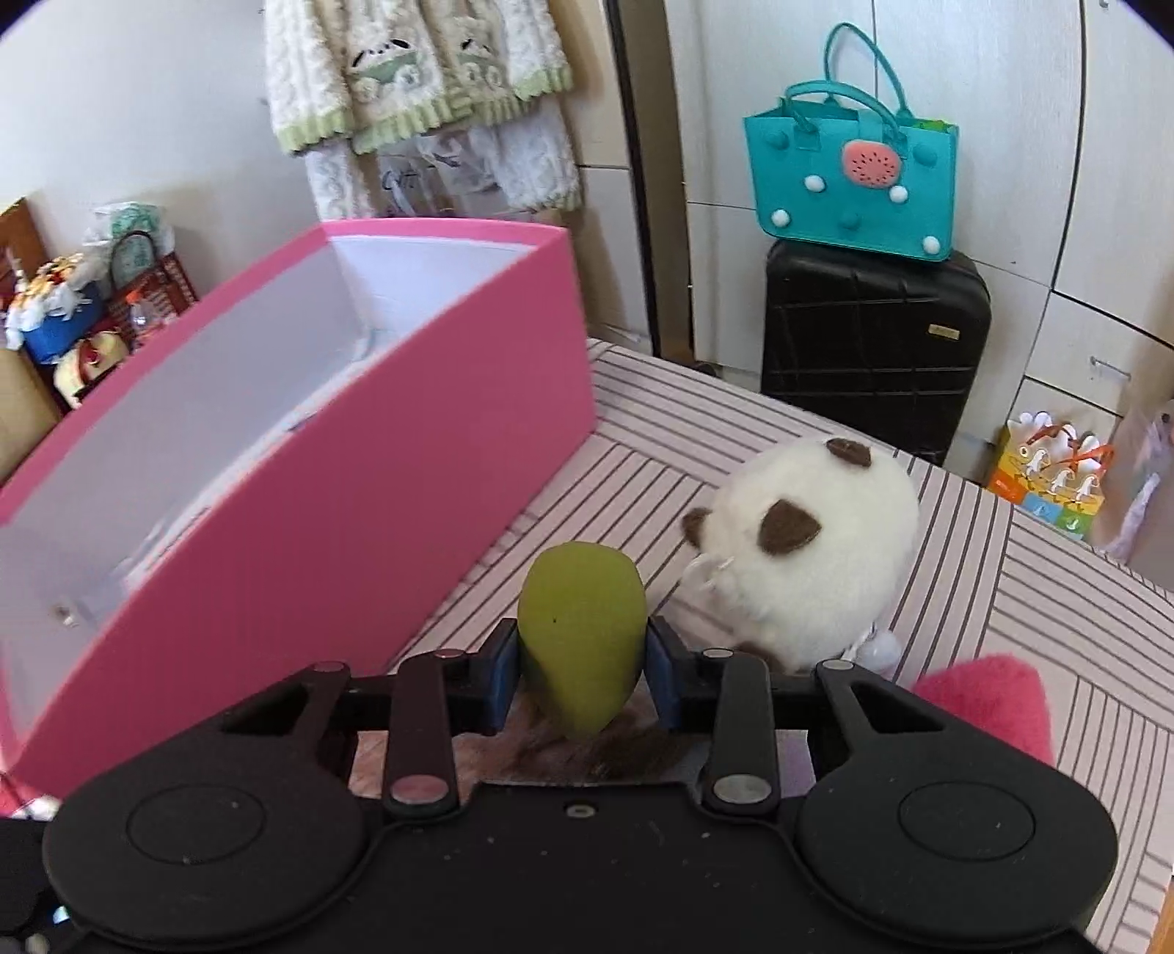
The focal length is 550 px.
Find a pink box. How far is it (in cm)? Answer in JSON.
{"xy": [271, 494], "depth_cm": 13.4}
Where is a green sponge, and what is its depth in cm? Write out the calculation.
Pixel: (580, 607)
Edge pixels: (582, 541), (582, 737)
Size in pixels = 737 - 541 = 196 px
Physical size ≈ 5.4 cm
Depth = focal length × physical size / size in pixels = 550 × 5.4 / 196 = 15.2 cm
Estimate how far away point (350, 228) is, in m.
0.27
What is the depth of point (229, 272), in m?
1.07
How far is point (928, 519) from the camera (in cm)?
21.0
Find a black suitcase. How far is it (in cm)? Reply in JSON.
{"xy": [874, 343], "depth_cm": 66.0}
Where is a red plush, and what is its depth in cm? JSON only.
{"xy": [996, 693], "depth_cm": 12.5}
